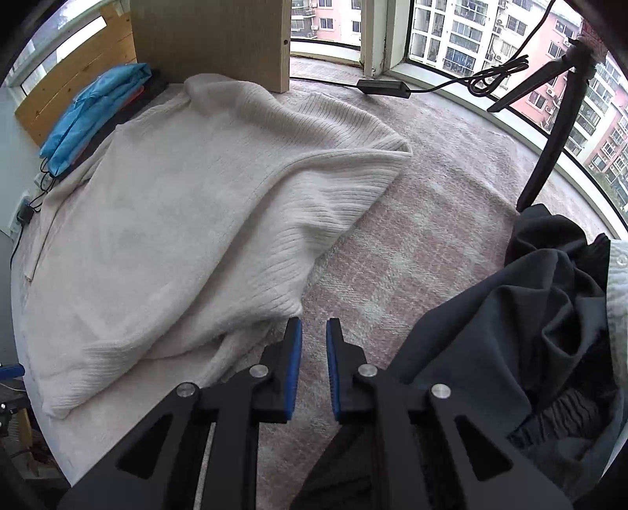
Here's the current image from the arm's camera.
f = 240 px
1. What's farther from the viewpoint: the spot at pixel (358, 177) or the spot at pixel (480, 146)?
spot at pixel (480, 146)
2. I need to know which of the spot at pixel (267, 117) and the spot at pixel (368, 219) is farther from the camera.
spot at pixel (267, 117)
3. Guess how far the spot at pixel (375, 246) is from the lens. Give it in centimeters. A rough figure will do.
17
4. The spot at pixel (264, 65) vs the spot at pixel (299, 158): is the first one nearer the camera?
No.
